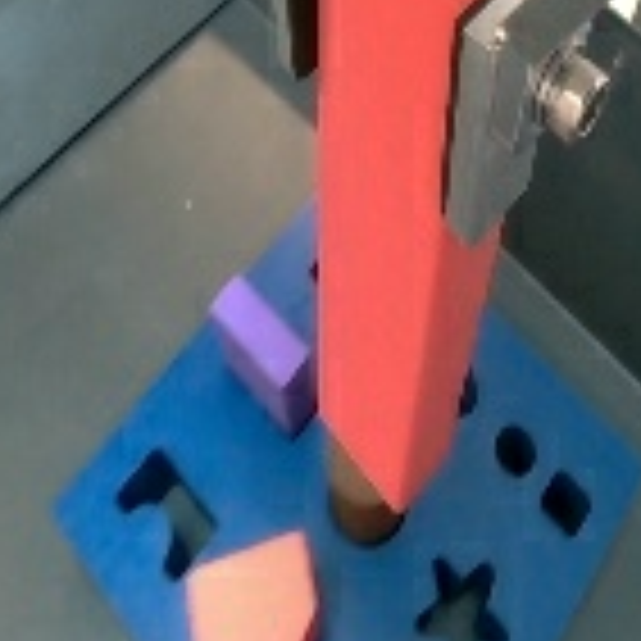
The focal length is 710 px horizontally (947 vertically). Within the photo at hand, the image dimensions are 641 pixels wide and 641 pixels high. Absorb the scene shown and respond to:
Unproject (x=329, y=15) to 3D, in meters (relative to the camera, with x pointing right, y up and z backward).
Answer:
(0.002, 0.046, -0.140)

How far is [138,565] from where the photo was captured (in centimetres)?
37.8

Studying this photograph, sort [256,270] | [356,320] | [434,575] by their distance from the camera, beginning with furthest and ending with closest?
[256,270], [434,575], [356,320]

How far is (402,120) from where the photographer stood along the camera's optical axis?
138 millimetres

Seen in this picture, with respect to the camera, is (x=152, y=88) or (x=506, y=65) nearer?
(x=506, y=65)

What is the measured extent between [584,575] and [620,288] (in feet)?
0.470

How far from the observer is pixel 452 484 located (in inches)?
15.09

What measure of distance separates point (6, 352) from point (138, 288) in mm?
89

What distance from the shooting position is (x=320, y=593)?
1.210 ft

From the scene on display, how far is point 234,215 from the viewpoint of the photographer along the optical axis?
1.667 feet

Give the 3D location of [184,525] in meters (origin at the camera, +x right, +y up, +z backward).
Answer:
(-0.079, -0.089, -0.428)

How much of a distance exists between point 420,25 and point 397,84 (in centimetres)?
1.3

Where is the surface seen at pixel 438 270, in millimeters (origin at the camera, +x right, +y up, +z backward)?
(26, 8, -155)

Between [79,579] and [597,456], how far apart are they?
0.299 metres

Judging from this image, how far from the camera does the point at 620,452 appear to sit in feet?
1.255

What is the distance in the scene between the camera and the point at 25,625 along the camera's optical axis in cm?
42.1

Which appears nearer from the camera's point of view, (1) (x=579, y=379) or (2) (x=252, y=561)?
(2) (x=252, y=561)

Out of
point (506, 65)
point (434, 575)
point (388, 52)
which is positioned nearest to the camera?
point (506, 65)

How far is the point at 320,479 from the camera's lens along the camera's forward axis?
38.9 centimetres

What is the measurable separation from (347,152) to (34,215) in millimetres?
417

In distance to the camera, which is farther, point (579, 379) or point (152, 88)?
point (152, 88)

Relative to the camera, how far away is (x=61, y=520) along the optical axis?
0.388 meters

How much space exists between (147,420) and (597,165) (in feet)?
0.933
